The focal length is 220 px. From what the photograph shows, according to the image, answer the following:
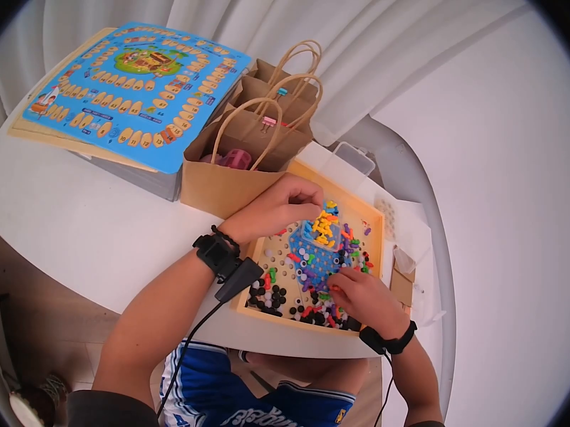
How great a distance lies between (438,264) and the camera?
1313 mm

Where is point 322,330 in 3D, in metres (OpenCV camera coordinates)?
(0.068, 0.205, 0.343)

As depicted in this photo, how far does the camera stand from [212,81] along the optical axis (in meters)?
0.261

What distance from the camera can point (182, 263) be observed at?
236 mm

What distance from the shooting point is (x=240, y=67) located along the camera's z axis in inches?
11.84

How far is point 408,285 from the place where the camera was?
0.536 m

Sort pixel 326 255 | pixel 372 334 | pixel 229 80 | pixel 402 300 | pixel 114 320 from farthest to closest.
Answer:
pixel 402 300, pixel 326 255, pixel 372 334, pixel 229 80, pixel 114 320

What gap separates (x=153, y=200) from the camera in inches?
11.07

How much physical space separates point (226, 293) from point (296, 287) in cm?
14.1

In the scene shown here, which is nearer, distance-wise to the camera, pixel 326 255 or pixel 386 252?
pixel 326 255

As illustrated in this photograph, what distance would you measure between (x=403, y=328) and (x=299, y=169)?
35.2 centimetres

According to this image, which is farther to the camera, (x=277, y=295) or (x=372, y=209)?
(x=372, y=209)

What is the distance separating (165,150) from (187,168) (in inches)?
1.37

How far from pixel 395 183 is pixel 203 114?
6.156ft

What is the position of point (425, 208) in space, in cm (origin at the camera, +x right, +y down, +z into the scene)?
(108.8, -5.3, 144.1)

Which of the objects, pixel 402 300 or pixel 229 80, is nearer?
pixel 229 80

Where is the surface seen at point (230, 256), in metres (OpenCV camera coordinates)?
(-0.067, 0.052, 0.261)

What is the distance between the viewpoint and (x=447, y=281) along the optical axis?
116.8 cm

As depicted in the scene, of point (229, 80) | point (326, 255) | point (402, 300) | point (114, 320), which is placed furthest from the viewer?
point (402, 300)

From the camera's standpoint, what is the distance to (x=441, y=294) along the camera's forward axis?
1.205 meters

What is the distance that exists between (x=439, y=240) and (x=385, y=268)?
1159 millimetres

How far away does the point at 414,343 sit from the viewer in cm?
27.9

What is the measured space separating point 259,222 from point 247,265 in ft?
0.192
